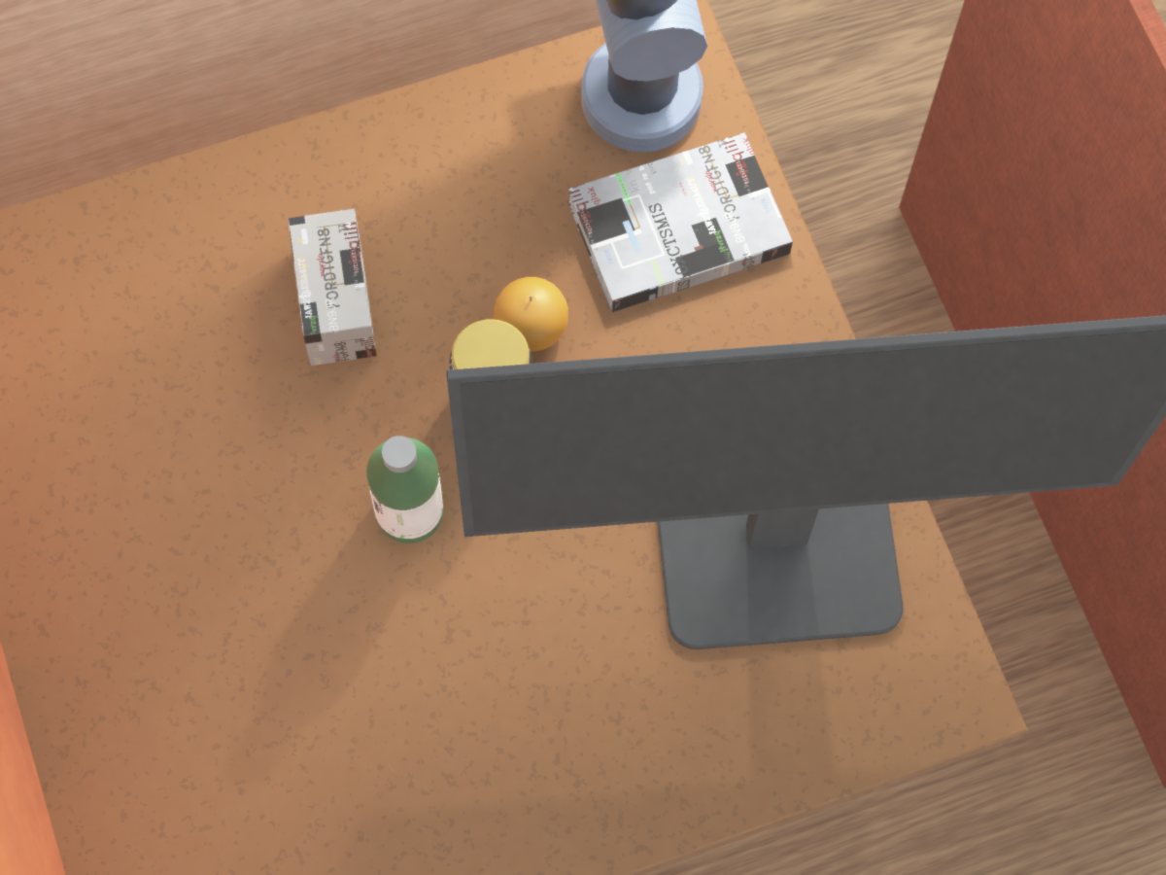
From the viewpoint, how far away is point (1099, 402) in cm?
180.6

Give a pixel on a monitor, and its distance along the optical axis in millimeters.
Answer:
(800, 456), 1863 millimeters

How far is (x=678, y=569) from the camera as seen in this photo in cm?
211.0

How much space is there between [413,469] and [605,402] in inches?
13.42

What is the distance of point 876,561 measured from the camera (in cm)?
211.5

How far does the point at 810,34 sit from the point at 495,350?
128.0 cm

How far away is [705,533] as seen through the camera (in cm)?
212.3

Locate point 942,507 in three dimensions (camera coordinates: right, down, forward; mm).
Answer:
(465, 90, 2921)

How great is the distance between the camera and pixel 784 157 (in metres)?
3.102

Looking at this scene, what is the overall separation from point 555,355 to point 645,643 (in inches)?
11.89

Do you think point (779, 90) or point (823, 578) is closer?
point (823, 578)

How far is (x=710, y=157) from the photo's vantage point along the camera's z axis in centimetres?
224.7

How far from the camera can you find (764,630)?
6.855ft

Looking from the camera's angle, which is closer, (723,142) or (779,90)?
(723,142)

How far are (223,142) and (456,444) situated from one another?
646mm

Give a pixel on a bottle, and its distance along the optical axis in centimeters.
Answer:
(405,489), 201.2 centimeters

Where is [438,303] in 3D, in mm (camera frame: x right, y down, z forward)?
(-142, -131, 2215)

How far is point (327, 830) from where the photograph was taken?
2027mm

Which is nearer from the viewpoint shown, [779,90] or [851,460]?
[851,460]
